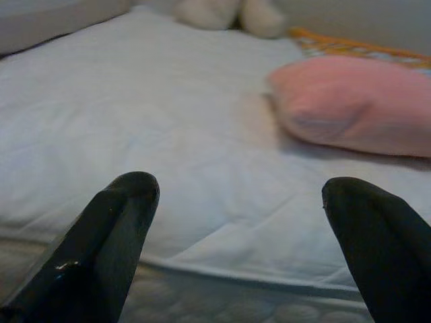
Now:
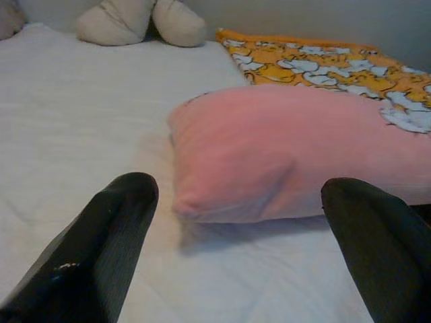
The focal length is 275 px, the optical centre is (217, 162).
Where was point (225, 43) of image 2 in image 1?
[300, 39]
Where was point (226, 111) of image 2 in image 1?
[325, 64]
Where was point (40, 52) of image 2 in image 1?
[152, 27]
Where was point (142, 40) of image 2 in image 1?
[228, 28]
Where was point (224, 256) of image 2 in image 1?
[310, 162]
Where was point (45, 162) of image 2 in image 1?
[177, 92]
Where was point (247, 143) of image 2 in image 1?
[341, 83]
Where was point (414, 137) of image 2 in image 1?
out of view
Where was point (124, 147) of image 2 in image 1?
[229, 94]
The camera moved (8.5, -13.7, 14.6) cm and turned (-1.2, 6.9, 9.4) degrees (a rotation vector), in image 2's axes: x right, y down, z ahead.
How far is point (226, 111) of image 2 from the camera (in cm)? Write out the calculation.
In image 1: (325, 64)
Lens distortion: small
Corrected for the turn = (325, 64) rotated by (1.2, -6.9, -9.4) degrees = (272, 48)
Shift in y = 48 − 111 = -63 px
Pixels from centre = 48 − 162 = -114 px
Depth = (focal length × move down − pixels from centre × move ahead) / shift = (275 × (-13.7) − (-114) × 14.6) / (-63) = (-3767.5 − (-1664.4)) / (-63) = -2103.1 / (-63) = 33.4 cm
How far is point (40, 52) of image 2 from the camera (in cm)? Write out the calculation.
In image 1: (152, 27)
Lens distortion: small
Corrected for the turn = (152, 27) rotated by (1.2, -6.9, -9.4) degrees = (92, 30)
Shift in x = 92 − 40 = 52 px
Pixels from centre = 92 − 217 = -125 px
Depth = (focal length × move right − pixels from centre × move ahead) / shift = (275 × 8.5 − (-125) × 14.6) / 52 = (2337.5 − (-1825)) / 52 = 4162.5 / 52 = 80.0 cm
